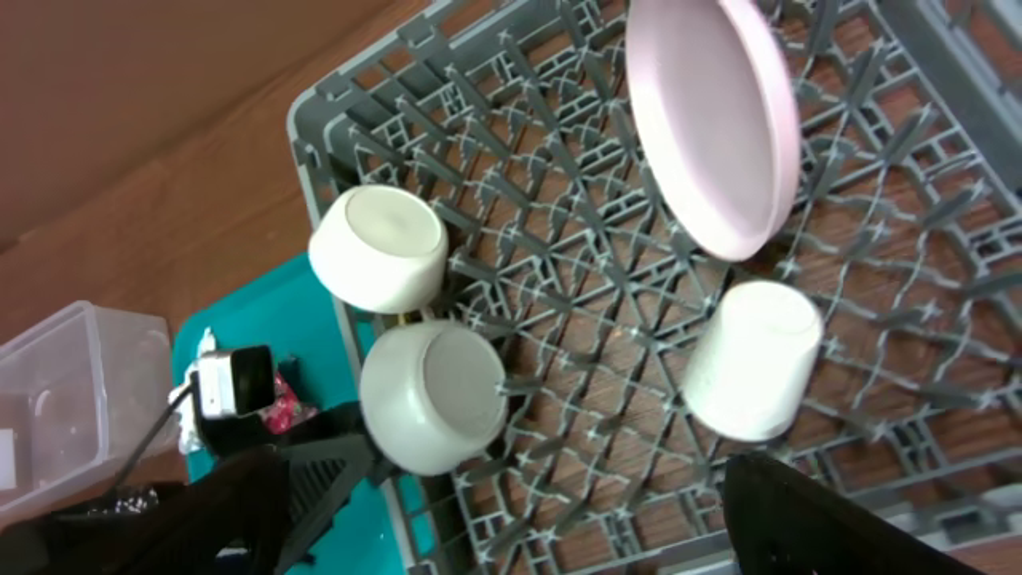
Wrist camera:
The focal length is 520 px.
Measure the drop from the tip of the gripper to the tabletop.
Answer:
roughly 352mm
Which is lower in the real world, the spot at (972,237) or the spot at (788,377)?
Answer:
the spot at (972,237)
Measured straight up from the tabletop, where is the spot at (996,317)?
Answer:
roughly 20mm
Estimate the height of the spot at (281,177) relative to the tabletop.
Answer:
roughly 0mm
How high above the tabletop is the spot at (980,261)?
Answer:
roughly 26mm
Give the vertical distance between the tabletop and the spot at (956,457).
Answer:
roughly 20mm
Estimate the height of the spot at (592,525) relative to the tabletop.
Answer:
roughly 15mm
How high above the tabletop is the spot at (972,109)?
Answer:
roughly 36mm
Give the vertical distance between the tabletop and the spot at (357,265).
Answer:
roughly 123mm
